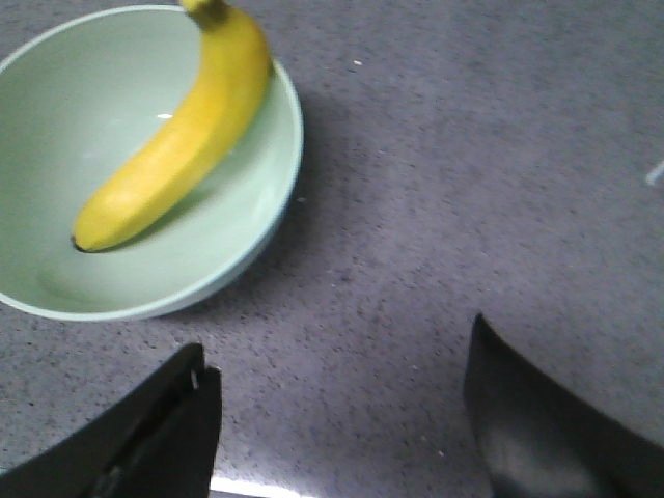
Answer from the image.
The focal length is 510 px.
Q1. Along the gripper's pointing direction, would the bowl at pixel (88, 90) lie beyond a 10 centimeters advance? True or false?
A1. true

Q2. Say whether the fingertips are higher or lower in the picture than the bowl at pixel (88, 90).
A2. lower

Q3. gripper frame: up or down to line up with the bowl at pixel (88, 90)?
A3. up

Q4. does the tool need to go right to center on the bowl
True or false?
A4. false

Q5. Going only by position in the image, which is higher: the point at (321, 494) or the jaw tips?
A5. the jaw tips

